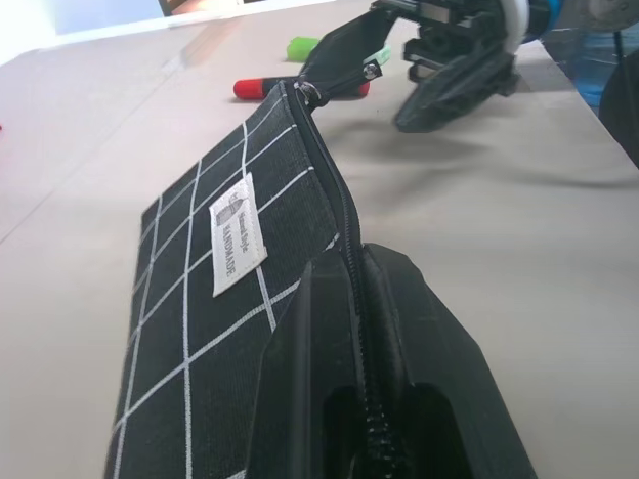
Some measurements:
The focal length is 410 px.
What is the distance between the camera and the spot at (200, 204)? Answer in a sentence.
Along the camera's viewing axis, the spot at (200, 204) is 19.6 cm out.

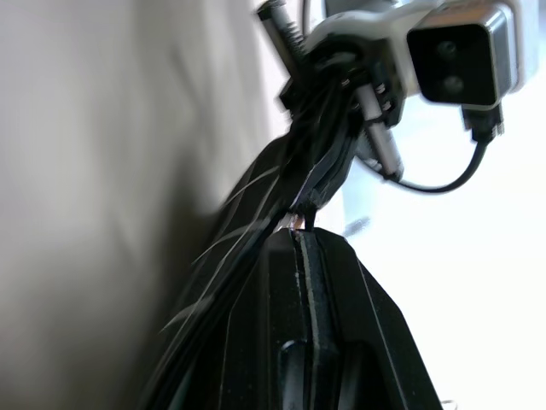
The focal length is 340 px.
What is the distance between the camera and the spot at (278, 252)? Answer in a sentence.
Along the camera's viewing axis, the spot at (278, 252) is 7.5 cm out.

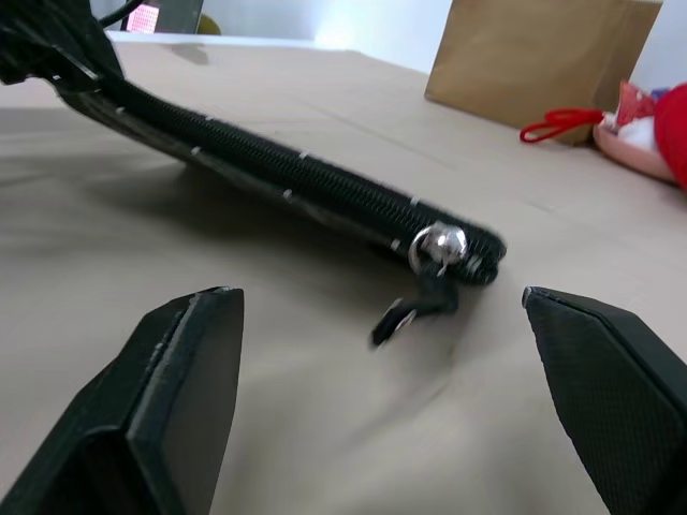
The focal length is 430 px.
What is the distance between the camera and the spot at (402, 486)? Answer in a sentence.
Along the camera's viewing axis, the spot at (402, 486) is 10.4 cm out.

